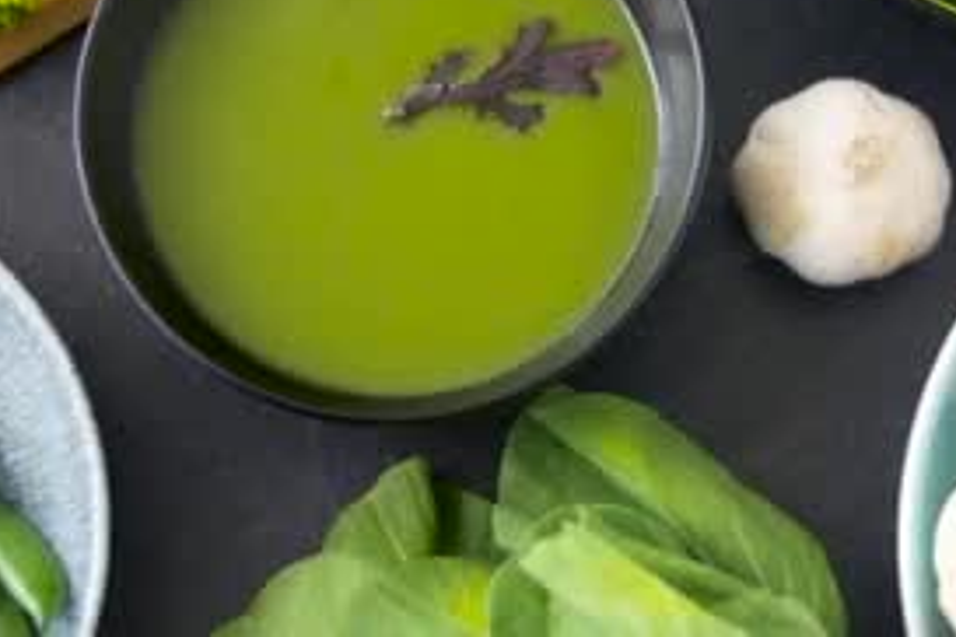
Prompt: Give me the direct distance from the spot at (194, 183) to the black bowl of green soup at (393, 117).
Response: 5.5 cm

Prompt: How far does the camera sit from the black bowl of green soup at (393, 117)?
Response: 78.0 cm

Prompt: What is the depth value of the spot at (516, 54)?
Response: 78.6 cm

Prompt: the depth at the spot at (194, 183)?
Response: 77.4 cm

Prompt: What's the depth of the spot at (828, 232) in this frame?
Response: 79.5 cm

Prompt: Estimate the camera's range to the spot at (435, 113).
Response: 78.2 cm

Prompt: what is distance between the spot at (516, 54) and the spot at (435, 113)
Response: 2.7 cm

